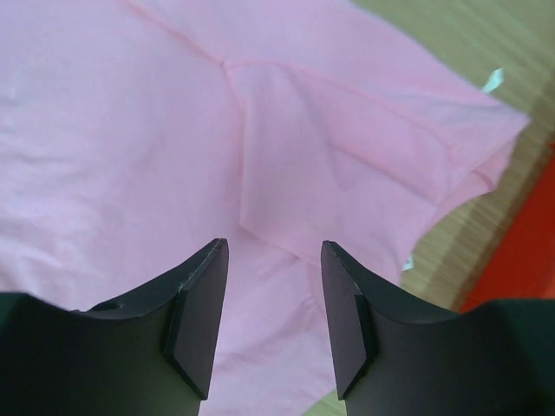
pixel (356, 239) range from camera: 26.8 cm
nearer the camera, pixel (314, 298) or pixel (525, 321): Pixel (525, 321)
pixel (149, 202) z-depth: 24.4 cm
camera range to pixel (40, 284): 23.5 cm
